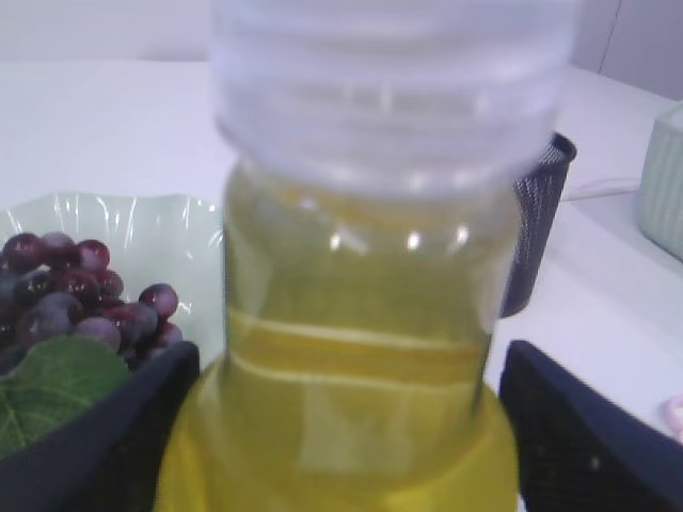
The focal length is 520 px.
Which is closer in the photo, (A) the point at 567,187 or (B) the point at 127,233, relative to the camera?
(B) the point at 127,233

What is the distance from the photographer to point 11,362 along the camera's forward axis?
7.77 inches

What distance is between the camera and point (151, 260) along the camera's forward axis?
31.3 cm

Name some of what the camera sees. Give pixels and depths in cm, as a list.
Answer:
- green leaf (48,390): 18.0 cm

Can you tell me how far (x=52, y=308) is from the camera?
0.206m

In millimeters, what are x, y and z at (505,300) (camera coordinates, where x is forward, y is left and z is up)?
(328, -102, -38)

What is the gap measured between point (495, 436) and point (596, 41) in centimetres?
101.2

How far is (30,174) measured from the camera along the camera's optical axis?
1.511 feet

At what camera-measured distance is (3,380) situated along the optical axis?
18.0 centimetres

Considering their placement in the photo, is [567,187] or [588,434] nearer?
[588,434]

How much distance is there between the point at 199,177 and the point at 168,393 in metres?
0.401

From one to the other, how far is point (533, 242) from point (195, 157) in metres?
0.339

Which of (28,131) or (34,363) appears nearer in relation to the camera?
(34,363)

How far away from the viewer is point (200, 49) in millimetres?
843

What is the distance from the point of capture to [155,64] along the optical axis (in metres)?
0.802

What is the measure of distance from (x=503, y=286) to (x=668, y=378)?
10.0 centimetres

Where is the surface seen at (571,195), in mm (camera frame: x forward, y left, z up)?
(489, -213, 40)

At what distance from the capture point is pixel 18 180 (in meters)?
0.449
